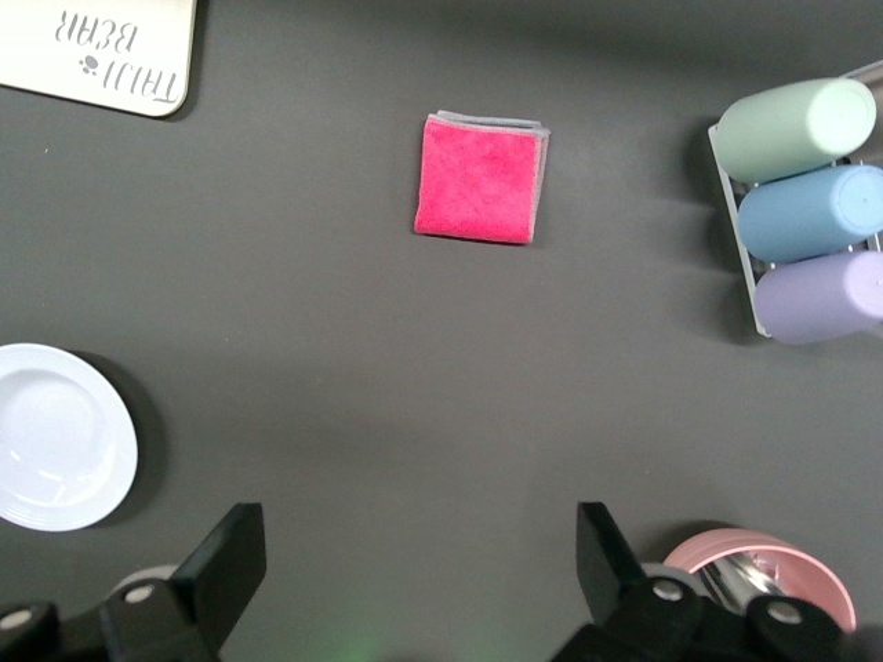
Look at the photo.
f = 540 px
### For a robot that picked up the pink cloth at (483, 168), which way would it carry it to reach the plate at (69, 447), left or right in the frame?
left

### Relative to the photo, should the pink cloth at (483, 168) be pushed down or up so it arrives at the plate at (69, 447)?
down

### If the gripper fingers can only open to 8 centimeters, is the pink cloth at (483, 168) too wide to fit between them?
yes

